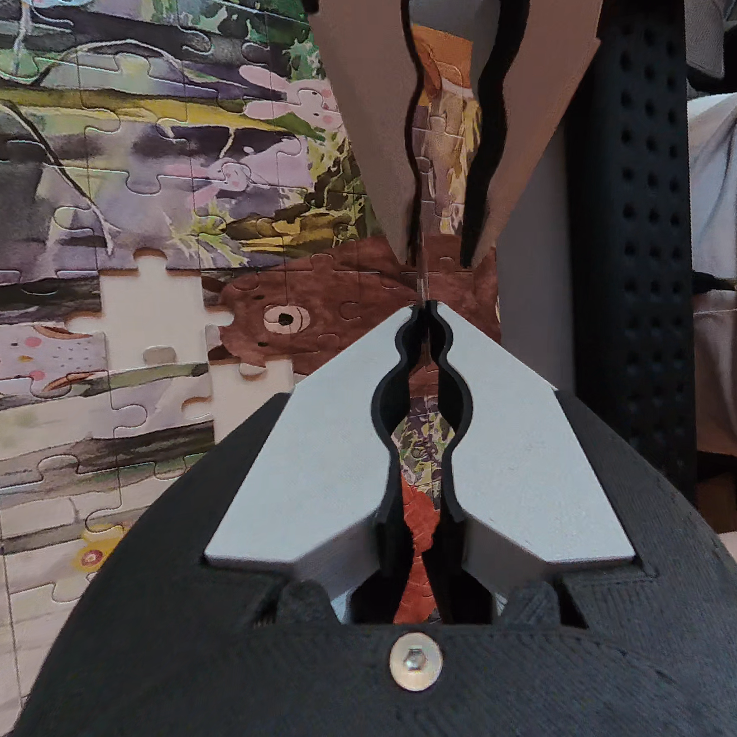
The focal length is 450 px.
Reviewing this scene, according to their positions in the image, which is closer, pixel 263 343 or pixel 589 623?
pixel 589 623

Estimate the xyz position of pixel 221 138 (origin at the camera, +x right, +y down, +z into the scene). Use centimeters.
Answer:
(-5.5, -8.8, 17.7)

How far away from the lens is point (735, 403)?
1.011 ft

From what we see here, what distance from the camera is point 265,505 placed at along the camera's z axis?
76 mm

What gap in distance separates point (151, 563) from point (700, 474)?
0.575 metres

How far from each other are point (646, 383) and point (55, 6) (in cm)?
31.1

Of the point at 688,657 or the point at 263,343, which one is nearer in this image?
the point at 688,657

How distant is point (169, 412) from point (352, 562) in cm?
12.6

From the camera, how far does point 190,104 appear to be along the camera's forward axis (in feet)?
0.567

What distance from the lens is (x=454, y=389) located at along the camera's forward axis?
0.327ft

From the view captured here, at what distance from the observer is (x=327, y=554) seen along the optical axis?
69mm

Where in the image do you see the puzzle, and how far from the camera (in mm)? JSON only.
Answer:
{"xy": [125, 172], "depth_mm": 167}

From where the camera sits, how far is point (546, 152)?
9.40 inches

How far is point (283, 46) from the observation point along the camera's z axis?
183 mm

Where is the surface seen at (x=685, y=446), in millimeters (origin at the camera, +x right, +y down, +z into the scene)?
(204, 50, 267)

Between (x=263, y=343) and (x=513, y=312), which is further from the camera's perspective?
(x=513, y=312)

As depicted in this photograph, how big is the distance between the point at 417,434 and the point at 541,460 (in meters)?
0.140

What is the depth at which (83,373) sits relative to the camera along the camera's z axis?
166 mm
